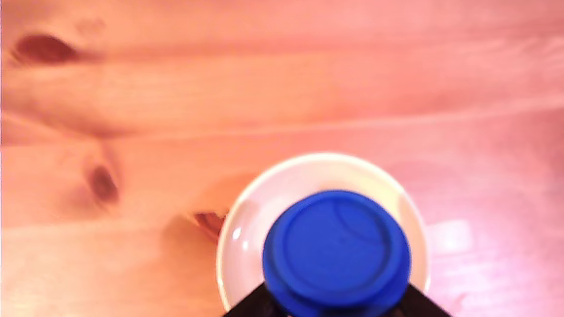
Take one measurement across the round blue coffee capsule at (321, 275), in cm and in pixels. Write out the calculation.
Real span ≈ 3.1 cm
Endpoints: (286, 311), (387, 211)
Span in pixels = √((387 − 286)² + (311 − 211)²) = 142 px
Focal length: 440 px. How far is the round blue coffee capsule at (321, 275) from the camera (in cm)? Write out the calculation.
Distance = focal length × real span / span in pixels = 440 × 3.1 / 142 = 9.6 cm
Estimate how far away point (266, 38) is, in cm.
26.9
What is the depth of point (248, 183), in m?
0.25
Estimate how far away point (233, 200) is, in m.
0.25
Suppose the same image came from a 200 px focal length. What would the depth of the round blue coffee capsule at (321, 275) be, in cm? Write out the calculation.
Distance = focal length × real span / span in pixels = 200 × 3.1 / 142 = 4.4 cm
